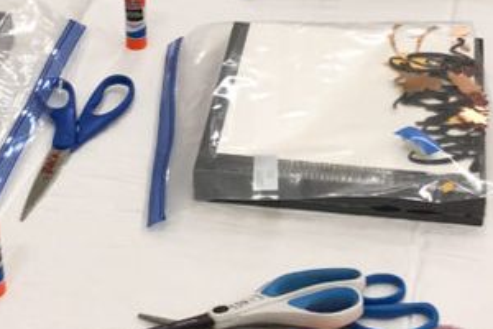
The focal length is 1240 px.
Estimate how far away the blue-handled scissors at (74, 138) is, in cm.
113.8
